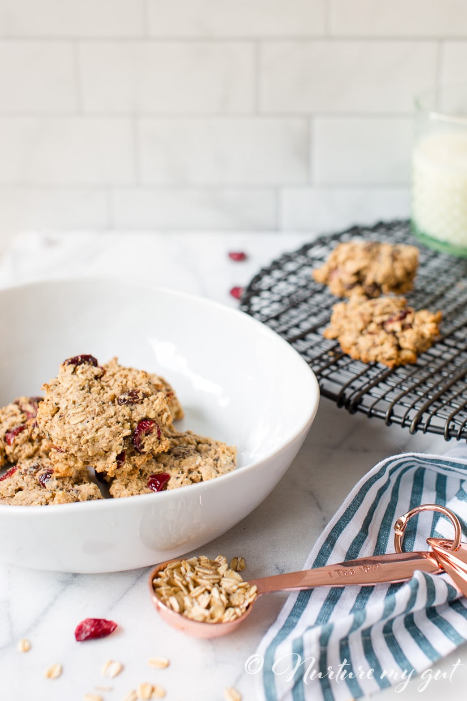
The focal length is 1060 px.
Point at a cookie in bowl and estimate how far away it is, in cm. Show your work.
Location: (101, 415)
Edge pixels: (37, 417), (168, 411)
Size in the image = √((168 − 37)² + (417 − 411)²) = 131 px
Actual size ≈ 5.5 cm
Depth = focal length × actual size / size in the image = 1060 × 5.5 / 131 = 44.5 cm
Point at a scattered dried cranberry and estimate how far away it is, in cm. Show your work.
Location: (94, 629)
Edge pixels: (75, 633), (116, 624)
Size in the image = √((116 − 75)² + (633 − 624)²) = 42 px
Actual size ≈ 1.6 cm
Depth = focal length × actual size / size in the image = 1060 × 1.6 / 42 = 40.4 cm
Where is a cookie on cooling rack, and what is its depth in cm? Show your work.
Location: (382, 330)
Edge pixels: (330, 324), (438, 336)
Size in the image = √((438 − 330)² + (336 − 324)²) = 109 px
Actual size ≈ 5.5 cm
Depth = focal length × actual size / size in the image = 1060 × 5.5 / 109 = 53.5 cm
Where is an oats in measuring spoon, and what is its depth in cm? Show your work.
Location: (204, 589)
Edge pixels: (153, 580), (255, 597)
Size in the image = √((255 − 153)² + (597 − 580)²) = 103 px
Actual size ≈ 4.0 cm
Depth = focal length × actual size / size in the image = 1060 × 4.0 / 103 = 41.2 cm
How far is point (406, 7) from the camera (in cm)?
68.5
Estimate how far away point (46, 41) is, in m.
0.708
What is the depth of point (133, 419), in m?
0.445
